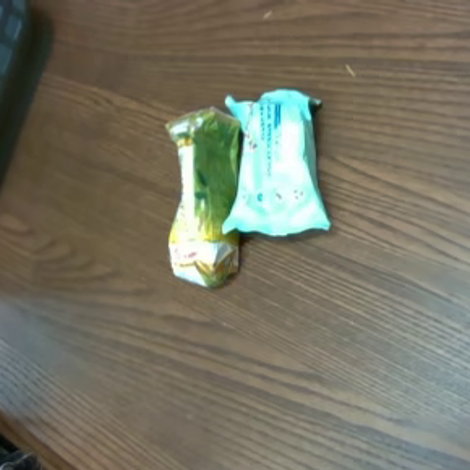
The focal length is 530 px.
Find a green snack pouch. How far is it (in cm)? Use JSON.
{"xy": [277, 208], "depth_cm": 40.1}
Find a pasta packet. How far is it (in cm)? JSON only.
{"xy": [206, 130], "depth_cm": 40.6}
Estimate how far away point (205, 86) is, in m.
0.484
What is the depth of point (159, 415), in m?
0.458
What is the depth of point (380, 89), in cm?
41.2
